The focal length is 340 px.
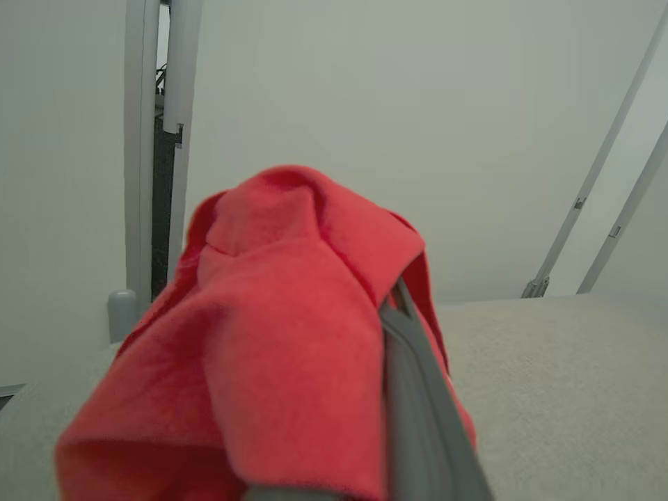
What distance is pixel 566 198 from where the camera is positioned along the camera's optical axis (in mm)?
958

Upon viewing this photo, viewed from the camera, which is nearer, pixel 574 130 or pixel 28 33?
pixel 28 33

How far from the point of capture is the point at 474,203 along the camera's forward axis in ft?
2.587

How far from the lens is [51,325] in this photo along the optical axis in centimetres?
52.5

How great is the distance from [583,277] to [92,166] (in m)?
1.236

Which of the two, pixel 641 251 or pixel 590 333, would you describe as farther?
pixel 641 251

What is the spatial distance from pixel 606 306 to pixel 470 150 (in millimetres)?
403

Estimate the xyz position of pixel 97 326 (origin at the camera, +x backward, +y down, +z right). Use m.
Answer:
(-0.557, 0.117, -0.362)

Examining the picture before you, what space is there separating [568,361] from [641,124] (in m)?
0.856

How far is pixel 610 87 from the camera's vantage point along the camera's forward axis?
31.63 inches

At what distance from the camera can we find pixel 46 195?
0.448m

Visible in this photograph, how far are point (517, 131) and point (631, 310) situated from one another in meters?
0.445

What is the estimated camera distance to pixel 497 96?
665mm

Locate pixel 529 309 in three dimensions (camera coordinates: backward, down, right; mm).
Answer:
(-493, 92, 301)

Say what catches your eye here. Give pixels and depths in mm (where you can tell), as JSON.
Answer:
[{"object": "seat", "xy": [626, 390], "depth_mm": 347}, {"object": "red garment", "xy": [265, 335]}]

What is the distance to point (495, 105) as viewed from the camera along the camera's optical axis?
67.4 centimetres

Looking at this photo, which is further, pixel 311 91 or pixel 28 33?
pixel 311 91

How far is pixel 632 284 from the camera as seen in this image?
2.757 ft
